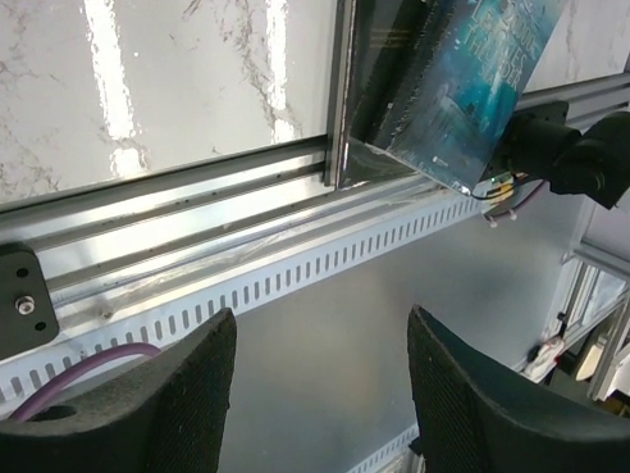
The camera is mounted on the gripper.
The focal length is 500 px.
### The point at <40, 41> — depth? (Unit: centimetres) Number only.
26.3

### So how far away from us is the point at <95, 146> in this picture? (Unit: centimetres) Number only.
30.2

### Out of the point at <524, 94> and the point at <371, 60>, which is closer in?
point at <371, 60>

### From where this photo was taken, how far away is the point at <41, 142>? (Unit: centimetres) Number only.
28.3

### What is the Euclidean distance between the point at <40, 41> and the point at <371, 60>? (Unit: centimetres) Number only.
22.3

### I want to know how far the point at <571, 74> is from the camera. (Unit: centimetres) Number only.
61.5

